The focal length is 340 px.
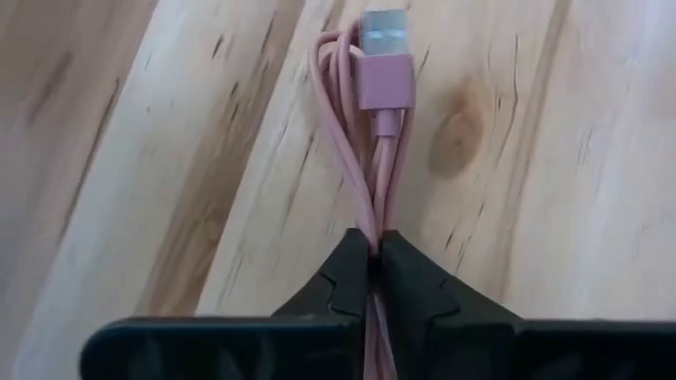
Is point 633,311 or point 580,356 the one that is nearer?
point 580,356

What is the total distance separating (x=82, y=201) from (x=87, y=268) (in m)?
0.02

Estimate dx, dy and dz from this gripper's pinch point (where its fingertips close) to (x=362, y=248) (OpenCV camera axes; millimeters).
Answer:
(-4, -5, -21)

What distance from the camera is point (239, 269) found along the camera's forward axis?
8.1 centimetres

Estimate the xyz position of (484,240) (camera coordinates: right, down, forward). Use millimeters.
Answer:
(38, 12, 90)

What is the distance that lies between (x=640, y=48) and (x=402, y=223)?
0.09 meters

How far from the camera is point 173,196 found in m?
0.08

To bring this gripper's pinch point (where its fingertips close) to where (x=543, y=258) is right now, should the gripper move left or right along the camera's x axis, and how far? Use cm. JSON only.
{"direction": "right", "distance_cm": 4.6}

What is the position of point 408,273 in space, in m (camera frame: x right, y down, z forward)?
(0.015, 0.018, 0.075)

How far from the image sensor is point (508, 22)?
0.09m

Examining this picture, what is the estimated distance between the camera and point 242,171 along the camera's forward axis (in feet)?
0.27

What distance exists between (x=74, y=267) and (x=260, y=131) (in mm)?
55

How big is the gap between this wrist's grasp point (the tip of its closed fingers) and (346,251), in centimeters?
2.4

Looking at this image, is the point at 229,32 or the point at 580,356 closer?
the point at 580,356

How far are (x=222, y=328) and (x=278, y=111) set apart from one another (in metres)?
0.06

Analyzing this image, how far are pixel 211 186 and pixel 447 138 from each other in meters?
0.06

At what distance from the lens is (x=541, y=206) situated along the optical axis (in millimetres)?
94

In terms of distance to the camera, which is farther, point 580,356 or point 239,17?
point 239,17

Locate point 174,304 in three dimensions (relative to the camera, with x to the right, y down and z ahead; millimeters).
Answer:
(-39, 26, 81)

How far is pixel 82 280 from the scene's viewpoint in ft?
0.27

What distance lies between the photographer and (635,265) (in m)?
0.10

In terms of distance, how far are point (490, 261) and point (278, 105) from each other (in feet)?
0.22

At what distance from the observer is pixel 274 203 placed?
8.3cm

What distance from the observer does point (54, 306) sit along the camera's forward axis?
0.08 metres

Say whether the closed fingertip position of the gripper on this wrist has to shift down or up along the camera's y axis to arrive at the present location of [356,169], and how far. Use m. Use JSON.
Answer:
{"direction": "up", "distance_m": 0.025}
